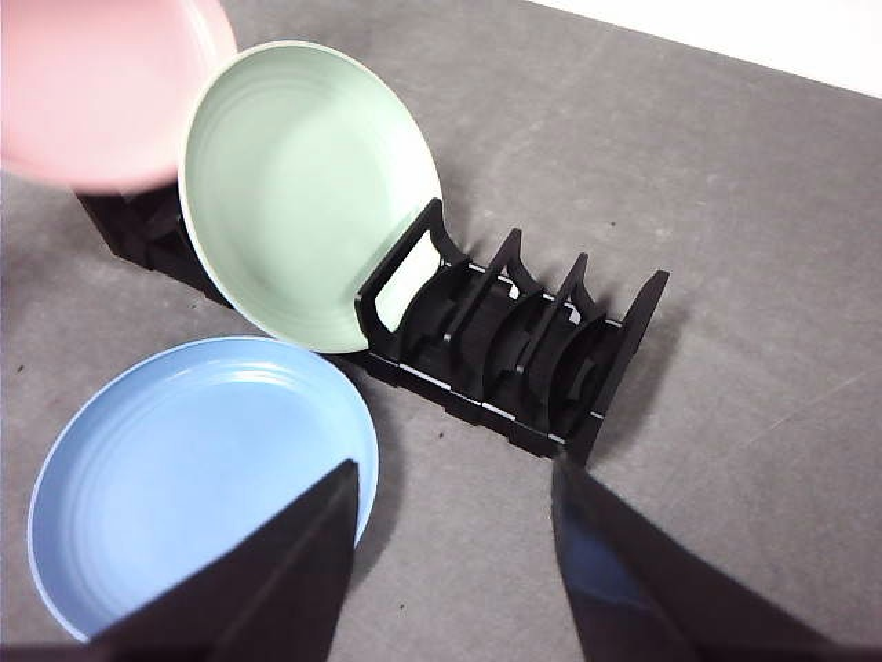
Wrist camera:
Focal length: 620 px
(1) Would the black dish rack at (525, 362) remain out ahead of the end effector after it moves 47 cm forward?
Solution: No
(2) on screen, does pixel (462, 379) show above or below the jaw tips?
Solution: Above
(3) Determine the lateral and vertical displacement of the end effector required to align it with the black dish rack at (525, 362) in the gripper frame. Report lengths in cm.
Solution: 4.1 cm to the right / 7.2 cm down
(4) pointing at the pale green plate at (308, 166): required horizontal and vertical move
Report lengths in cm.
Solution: 9.9 cm to the left / 2.2 cm up
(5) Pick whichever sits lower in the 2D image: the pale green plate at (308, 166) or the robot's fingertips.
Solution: The robot's fingertips
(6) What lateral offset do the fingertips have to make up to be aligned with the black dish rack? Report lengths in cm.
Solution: 4.1 cm to the right
